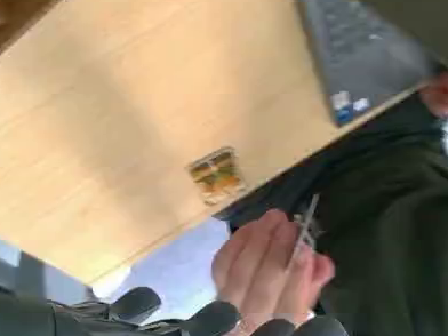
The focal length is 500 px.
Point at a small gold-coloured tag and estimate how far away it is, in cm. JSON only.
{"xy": [214, 174], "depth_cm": 61.1}
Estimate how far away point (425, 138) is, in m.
0.883
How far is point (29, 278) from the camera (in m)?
1.446
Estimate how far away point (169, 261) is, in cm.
208.0
